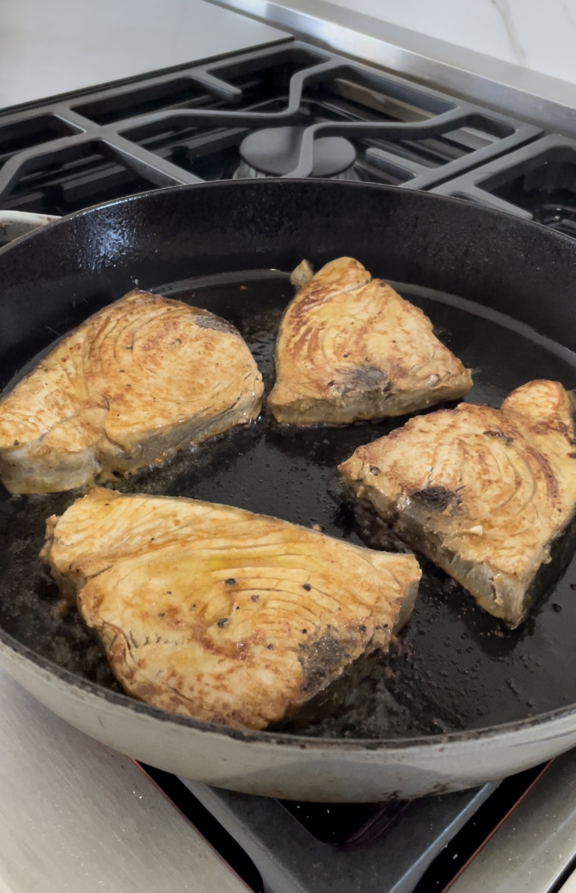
### Between the seared fish steak at (223, 601) and the burner cap at (287, 152), what's the distance in cm?
37.1 centimeters.

### Need depth of the seared fish steak at (223, 601) from the camera. Report lengths in cm.
44.3 centimeters.

### Given pixel (563, 476) and the burner cap, return the one closer to the camera.
Pixel (563, 476).

